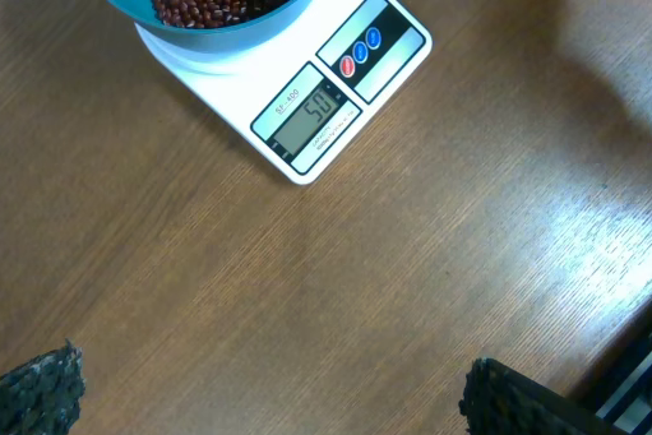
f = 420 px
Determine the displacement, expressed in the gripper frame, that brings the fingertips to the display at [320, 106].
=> The display at [320, 106] is 3.0cm right, 1.9cm up and 24.8cm forward.
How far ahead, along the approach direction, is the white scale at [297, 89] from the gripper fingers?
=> 25.2cm ahead.
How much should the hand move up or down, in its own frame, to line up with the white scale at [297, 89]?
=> The up/down move of the end effector in its own frame that lines it up with the white scale at [297, 89] is 3.1cm up.
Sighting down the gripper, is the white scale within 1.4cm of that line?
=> No.
